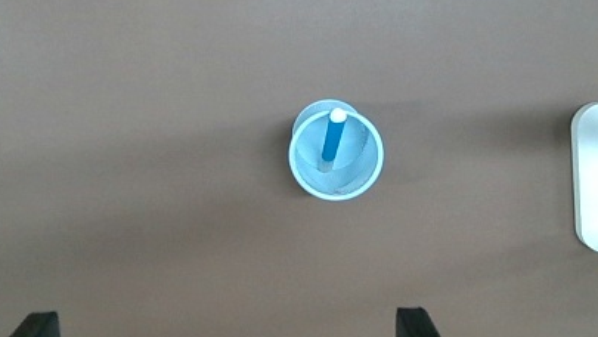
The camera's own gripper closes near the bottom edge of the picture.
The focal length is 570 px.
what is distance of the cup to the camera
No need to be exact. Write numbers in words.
fifty-nine centimetres
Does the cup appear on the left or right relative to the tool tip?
right
